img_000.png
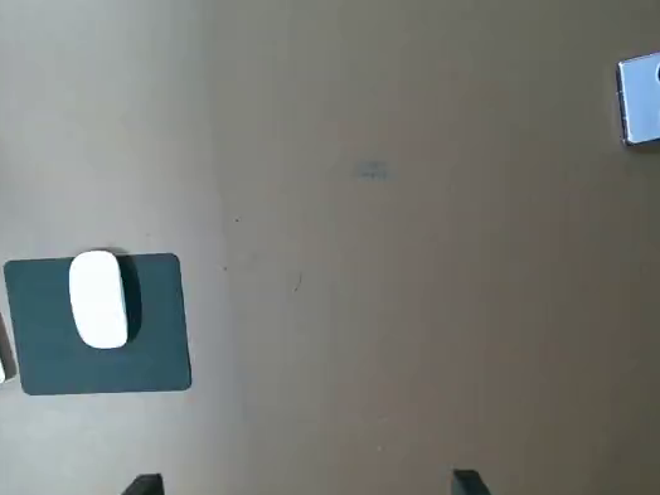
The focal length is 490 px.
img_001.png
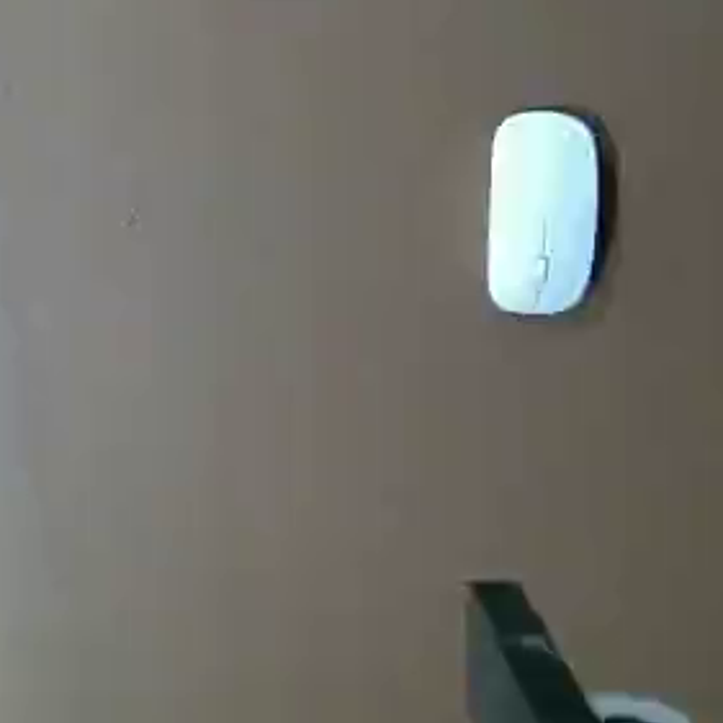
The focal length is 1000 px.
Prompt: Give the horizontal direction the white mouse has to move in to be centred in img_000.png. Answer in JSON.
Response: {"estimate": "right"}

